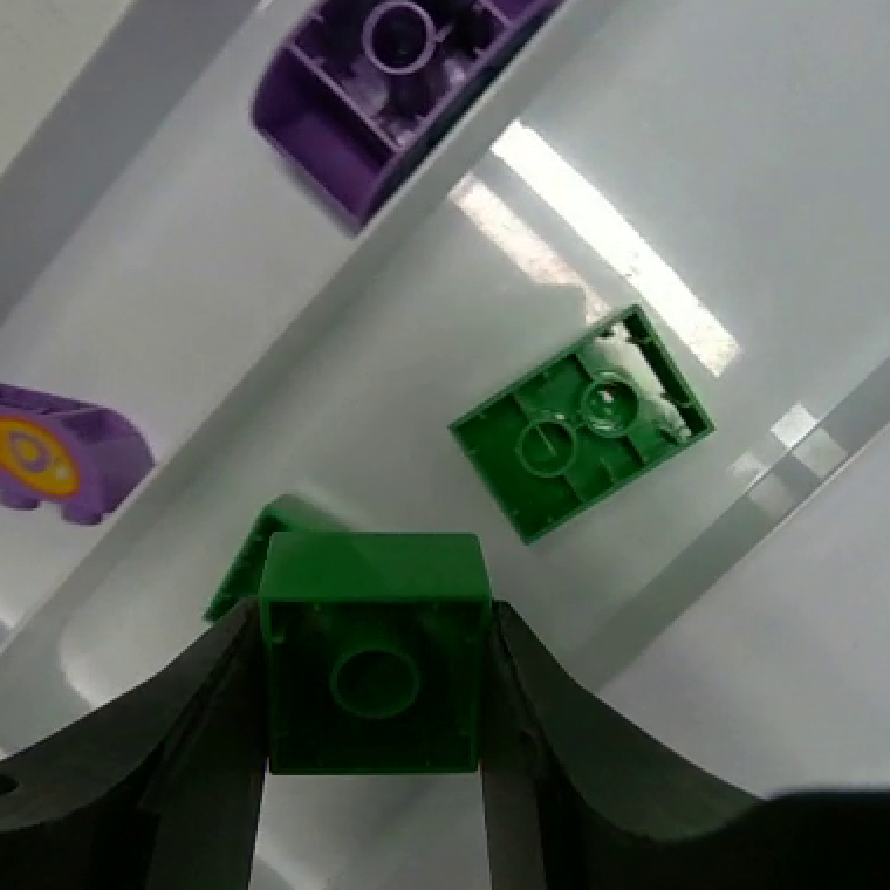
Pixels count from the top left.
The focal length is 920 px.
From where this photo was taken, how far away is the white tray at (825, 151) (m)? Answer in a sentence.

The white tray is at a depth of 0.202 m.

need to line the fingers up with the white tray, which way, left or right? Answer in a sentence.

The white tray is positioned to the gripper's right.

